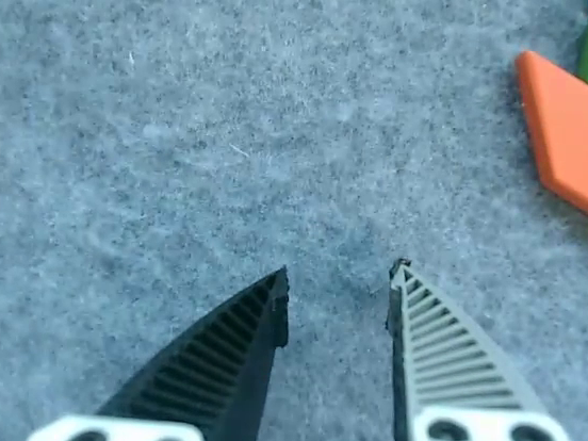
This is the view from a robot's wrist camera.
Relative to the camera, the surface at (202, 228) sits at a depth of 13.5 cm.
Between the surface at (252, 340) and the surface at (458, 195), the greater distance from the camera belongs to the surface at (458, 195).
A straight line from the surface at (458, 195) to the surface at (131, 232) would be 9.1 cm long.
The surface at (582, 190) lies at roughly 11.6 cm from the camera.
The depth at the surface at (131, 232) is 13.7 cm.
From the viewpoint of this photo, the surface at (388, 406) is 12.9 cm away.
